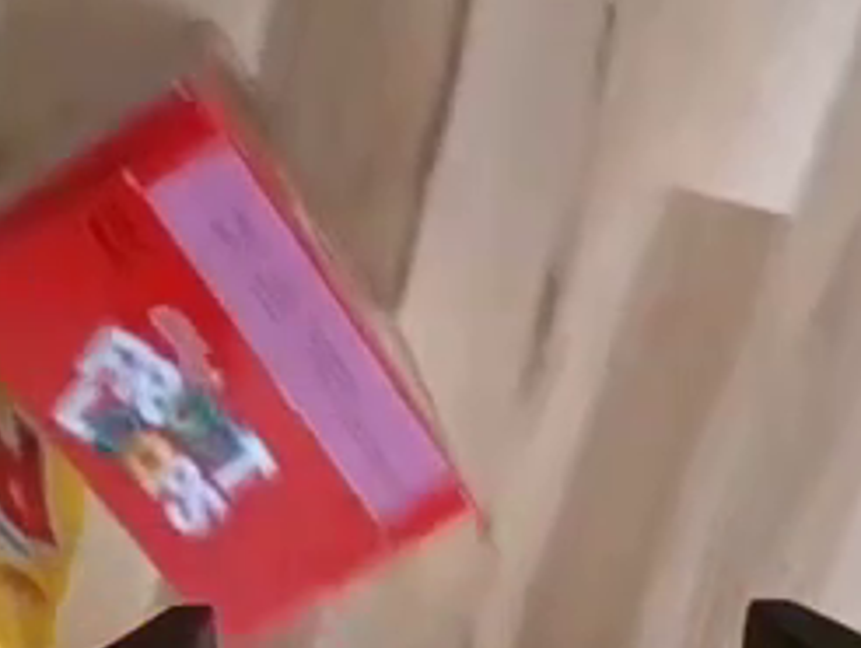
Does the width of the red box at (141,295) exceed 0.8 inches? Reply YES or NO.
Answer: YES
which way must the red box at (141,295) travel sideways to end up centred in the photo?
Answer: Right
